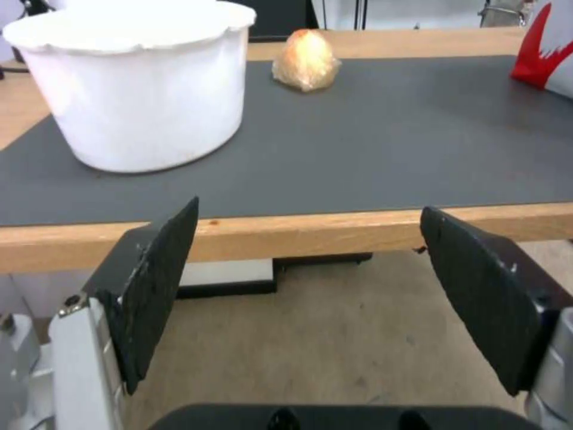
Width-wise, the ball comes in at 8.3 centimetres.
Looking through the camera, the ball is about 41.8 centimetres away.
